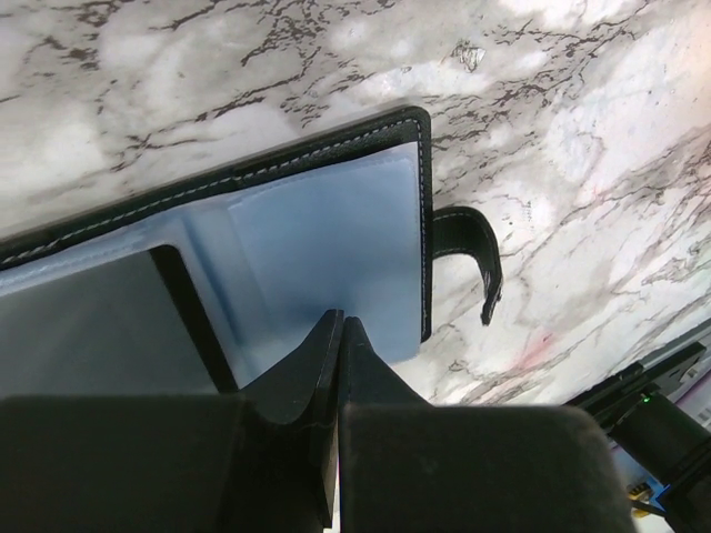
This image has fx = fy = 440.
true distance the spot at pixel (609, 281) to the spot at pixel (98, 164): 26.3 centimetres
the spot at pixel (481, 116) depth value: 14.1 centimetres
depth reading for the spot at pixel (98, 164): 9.7 centimetres
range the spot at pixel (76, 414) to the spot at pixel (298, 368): 6.4 centimetres
